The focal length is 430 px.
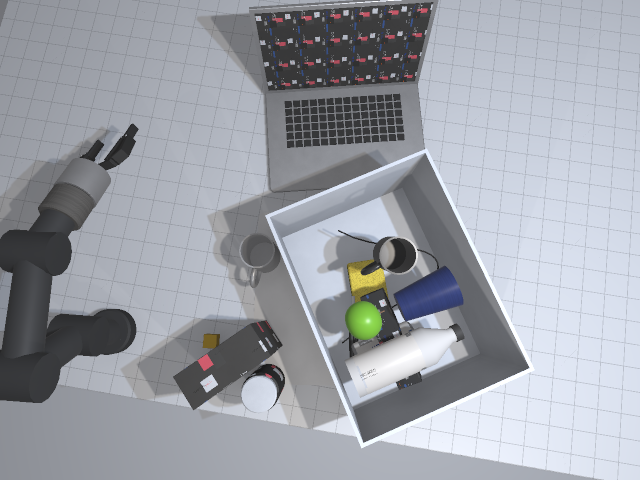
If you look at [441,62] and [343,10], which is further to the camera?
[441,62]

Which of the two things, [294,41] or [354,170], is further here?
[354,170]

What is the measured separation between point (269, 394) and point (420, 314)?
0.30 m

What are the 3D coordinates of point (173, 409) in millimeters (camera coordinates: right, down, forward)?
(-521, 603, 1531)

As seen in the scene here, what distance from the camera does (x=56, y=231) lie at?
0.71 meters

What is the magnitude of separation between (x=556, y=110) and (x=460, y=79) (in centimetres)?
22.8

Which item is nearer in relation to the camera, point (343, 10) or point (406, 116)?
point (343, 10)

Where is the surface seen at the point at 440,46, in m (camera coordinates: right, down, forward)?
(0.283, -0.454, 1.009)

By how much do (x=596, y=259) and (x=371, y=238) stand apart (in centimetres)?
48.7

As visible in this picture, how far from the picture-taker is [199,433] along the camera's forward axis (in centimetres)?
151.8

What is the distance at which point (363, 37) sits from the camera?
0.86 metres

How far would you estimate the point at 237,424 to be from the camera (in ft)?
4.99

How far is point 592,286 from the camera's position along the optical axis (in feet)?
3.02

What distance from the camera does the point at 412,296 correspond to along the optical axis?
757 mm

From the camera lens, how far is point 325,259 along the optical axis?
0.93 metres

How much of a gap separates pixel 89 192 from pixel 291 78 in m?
0.47

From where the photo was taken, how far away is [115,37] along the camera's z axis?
101.9cm
